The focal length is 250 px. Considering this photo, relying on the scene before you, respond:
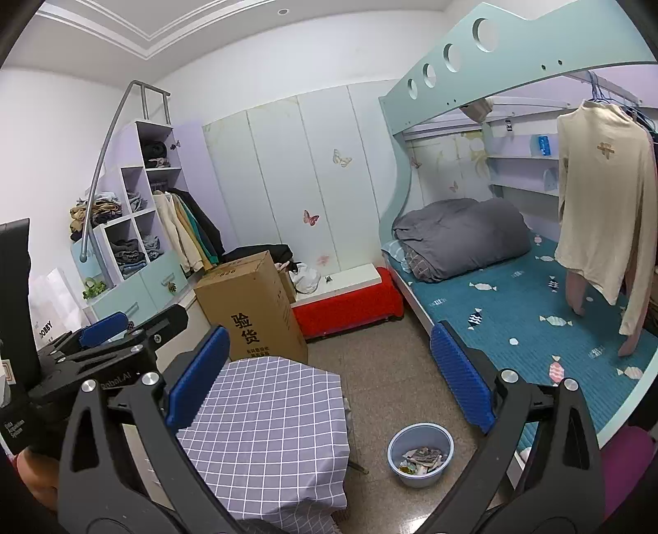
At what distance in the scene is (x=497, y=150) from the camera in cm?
170.1

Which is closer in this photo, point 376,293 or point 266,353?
point 266,353

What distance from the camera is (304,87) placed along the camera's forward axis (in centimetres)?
165.6

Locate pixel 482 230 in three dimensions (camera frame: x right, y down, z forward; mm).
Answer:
(919, -137, 1345)

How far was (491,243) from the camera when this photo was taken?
1324 millimetres

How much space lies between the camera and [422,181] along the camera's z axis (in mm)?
1903

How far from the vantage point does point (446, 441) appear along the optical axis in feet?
2.280

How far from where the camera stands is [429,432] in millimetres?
765

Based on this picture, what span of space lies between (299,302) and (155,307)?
1007 millimetres

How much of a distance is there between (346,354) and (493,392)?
69.10 inches

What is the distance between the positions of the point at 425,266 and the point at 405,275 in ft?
0.794

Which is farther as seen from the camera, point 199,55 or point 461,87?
point 199,55

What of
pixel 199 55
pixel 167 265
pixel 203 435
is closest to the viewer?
pixel 203 435

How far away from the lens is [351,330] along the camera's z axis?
1941mm

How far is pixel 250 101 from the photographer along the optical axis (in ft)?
5.440

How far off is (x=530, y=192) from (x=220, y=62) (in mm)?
2726

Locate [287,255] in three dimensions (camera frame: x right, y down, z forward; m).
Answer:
(-0.325, 0.016, 1.883)

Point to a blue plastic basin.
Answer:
(420, 454)
